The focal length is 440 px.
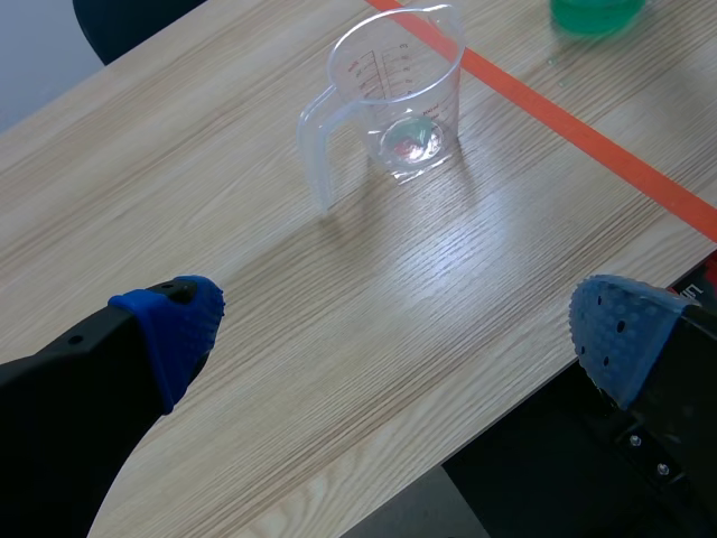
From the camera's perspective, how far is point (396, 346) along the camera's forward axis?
0.289 meters

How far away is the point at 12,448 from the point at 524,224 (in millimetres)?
300

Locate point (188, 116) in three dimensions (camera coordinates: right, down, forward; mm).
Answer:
(-181, -169, 455)

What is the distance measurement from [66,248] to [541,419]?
499mm

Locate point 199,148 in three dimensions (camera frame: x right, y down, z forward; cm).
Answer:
(-15.8, -12.6, 42.7)

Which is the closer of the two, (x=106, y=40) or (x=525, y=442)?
(x=525, y=442)

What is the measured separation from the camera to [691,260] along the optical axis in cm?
26.6

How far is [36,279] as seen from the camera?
15.89 inches

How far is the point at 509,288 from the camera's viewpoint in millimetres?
287

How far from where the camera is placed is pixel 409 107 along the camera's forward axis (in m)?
0.282

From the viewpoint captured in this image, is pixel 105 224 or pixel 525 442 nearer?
pixel 105 224

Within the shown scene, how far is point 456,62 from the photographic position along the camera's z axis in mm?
279

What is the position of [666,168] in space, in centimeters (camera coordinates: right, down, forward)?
(20.6, -7.4, 29.6)

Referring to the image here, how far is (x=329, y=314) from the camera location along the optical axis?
0.312 meters

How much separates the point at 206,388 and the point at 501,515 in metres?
0.311

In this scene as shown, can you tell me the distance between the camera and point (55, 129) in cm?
50.7

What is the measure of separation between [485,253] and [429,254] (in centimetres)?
3.8

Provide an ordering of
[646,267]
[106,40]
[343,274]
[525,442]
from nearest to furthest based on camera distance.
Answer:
[646,267]
[343,274]
[525,442]
[106,40]

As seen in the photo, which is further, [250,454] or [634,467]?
[634,467]

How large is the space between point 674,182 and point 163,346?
0.330 metres

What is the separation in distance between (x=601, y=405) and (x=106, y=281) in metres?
0.481

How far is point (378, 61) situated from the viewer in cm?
33.2

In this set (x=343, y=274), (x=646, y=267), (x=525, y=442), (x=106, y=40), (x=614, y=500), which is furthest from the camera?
(x=106, y=40)
